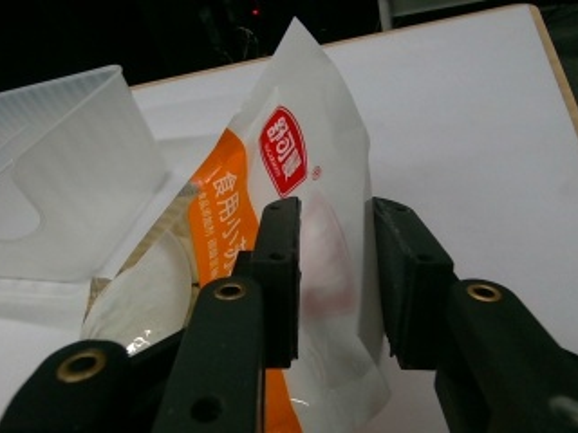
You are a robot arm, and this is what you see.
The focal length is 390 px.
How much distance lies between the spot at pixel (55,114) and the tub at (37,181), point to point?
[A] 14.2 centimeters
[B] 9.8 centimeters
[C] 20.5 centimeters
A
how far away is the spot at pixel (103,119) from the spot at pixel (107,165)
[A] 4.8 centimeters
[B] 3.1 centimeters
B
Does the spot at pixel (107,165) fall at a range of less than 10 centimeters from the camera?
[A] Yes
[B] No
B
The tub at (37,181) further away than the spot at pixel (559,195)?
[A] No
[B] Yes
B
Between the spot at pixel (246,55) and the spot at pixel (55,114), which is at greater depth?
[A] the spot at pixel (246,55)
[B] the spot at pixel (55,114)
A
